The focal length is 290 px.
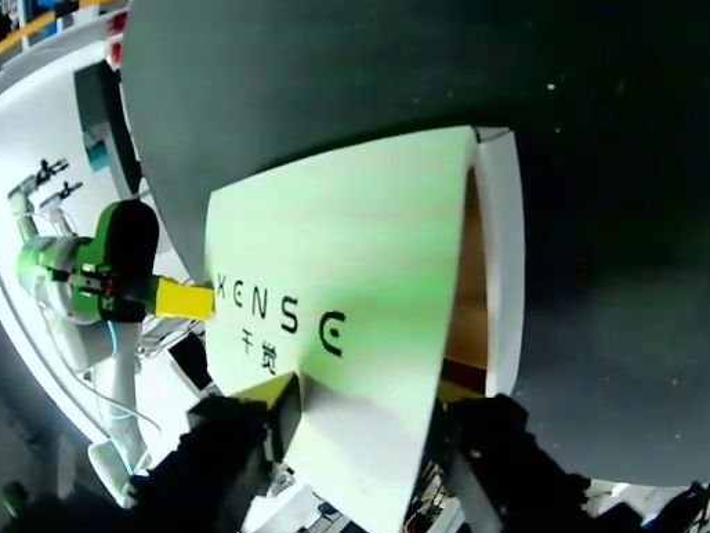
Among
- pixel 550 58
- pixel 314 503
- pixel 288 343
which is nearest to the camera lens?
pixel 550 58

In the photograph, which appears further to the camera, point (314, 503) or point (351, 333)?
point (314, 503)

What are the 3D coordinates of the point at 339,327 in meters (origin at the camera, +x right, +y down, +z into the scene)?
(-0.006, 0.022, 0.100)

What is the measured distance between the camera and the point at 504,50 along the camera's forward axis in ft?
0.239

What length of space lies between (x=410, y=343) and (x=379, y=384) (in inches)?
0.78

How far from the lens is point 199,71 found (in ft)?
0.637

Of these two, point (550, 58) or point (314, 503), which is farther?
point (314, 503)

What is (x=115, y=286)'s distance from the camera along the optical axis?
0.178 meters

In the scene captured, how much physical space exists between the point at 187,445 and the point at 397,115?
14.8cm

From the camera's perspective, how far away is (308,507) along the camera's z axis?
12.096ft

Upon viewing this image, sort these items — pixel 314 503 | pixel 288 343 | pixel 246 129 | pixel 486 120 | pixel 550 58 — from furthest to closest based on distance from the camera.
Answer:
pixel 314 503
pixel 246 129
pixel 288 343
pixel 486 120
pixel 550 58

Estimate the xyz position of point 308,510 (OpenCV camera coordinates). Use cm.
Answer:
(-79.6, 425.3, 367.1)

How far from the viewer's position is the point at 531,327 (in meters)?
0.126

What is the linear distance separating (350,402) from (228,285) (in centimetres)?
11.6

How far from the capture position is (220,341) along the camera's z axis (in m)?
0.187

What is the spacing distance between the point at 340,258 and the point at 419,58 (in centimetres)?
9.0

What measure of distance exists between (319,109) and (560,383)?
208 millimetres

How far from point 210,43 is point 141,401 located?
3788mm

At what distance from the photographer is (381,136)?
0.129 m

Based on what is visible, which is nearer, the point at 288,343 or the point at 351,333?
the point at 351,333

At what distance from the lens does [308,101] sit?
144 mm

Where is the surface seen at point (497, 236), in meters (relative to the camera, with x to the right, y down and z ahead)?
(0.043, -0.009, 0.080)

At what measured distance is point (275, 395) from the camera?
0.095 m
